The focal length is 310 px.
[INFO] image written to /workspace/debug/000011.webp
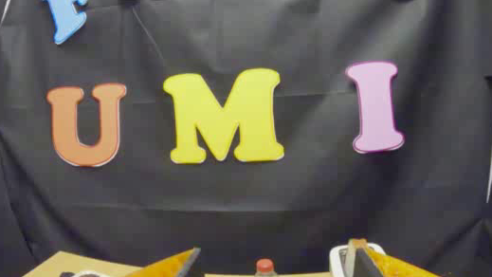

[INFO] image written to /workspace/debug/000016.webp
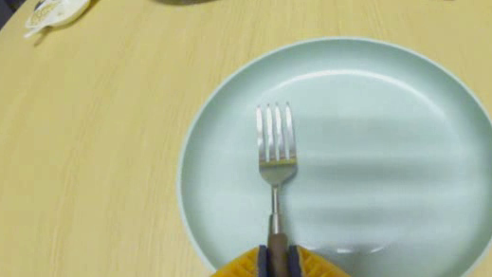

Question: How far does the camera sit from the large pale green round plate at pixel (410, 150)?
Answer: About 7.4 in

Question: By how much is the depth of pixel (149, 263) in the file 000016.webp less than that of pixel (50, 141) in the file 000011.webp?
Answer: 30.8 in

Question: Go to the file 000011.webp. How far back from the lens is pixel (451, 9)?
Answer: About 30.3 in

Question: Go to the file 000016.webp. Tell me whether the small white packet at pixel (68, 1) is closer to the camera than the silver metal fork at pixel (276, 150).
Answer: No

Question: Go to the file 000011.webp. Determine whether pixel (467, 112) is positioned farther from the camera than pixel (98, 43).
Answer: No

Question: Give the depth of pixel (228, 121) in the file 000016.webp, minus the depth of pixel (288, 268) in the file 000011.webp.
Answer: -27.1 in

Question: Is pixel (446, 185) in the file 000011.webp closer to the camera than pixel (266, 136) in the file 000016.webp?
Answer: No

